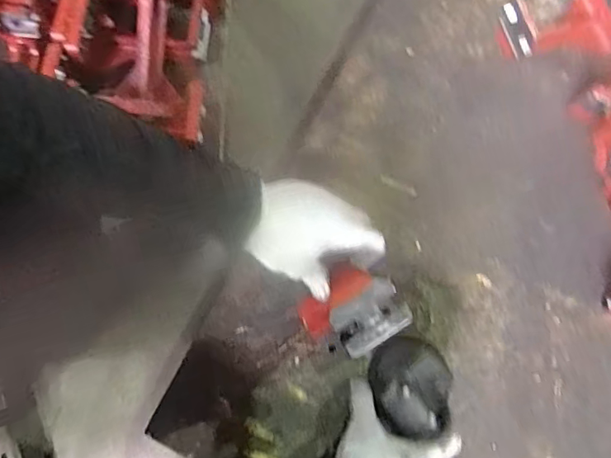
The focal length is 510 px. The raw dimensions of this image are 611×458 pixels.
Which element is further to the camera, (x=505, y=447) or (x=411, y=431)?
(x=505, y=447)

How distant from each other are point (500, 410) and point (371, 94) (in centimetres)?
43.8

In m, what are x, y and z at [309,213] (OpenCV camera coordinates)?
(0.003, -0.014, 0.428)

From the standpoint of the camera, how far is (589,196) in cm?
67.0

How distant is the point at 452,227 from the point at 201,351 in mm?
363

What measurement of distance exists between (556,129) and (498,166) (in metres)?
0.094

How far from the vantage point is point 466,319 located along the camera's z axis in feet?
2.144

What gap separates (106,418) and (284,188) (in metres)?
0.471

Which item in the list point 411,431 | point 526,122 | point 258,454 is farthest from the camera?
point 526,122

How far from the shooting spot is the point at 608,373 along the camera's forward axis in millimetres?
659

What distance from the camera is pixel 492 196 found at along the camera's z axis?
677 millimetres

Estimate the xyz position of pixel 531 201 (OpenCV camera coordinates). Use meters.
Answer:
(0.298, -0.037, 0.675)

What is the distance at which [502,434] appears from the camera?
0.642 meters

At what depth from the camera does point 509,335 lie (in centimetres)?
65.7

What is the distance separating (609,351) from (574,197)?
7.87 inches

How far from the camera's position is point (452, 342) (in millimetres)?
649

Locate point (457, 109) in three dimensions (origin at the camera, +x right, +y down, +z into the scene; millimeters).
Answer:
(213, -170, 712)

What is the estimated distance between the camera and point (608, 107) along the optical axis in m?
0.644

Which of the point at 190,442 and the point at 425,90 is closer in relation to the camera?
the point at 190,442

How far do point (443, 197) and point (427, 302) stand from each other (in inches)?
5.50

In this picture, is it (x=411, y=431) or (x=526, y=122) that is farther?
(x=526, y=122)

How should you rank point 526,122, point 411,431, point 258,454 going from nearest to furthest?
point 411,431 → point 258,454 → point 526,122

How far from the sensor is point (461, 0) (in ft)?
2.394
